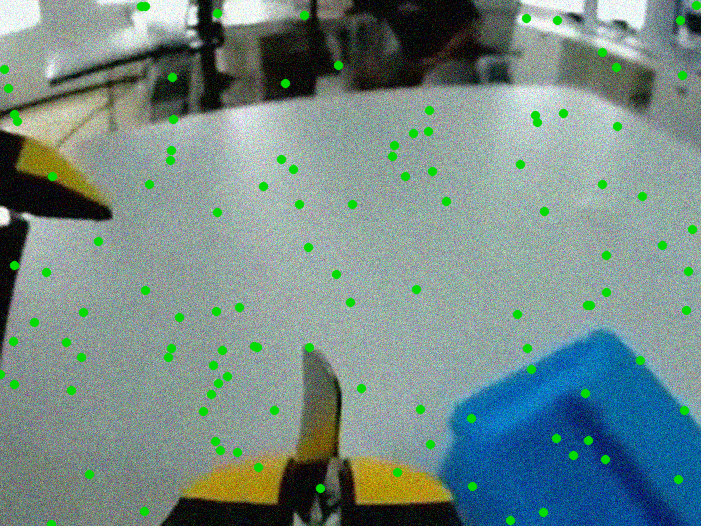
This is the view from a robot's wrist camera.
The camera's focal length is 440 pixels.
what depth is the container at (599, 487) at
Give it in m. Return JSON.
{"estimate_m": 0.20}
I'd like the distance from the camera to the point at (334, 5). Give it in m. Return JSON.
{"estimate_m": 2.03}
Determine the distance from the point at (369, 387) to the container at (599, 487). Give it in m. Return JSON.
{"estimate_m": 0.16}
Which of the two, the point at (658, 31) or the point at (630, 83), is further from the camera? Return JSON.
{"estimate": "point at (658, 31)"}
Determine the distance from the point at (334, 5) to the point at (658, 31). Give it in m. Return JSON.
{"estimate_m": 4.78}
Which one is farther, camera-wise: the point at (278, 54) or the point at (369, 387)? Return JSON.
{"estimate": "point at (278, 54)"}
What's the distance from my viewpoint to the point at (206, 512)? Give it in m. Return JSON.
{"estimate_m": 0.07}
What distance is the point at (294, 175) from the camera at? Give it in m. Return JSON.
{"estimate_m": 0.47}
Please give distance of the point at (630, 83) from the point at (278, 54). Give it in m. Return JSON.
{"estimate_m": 2.67}
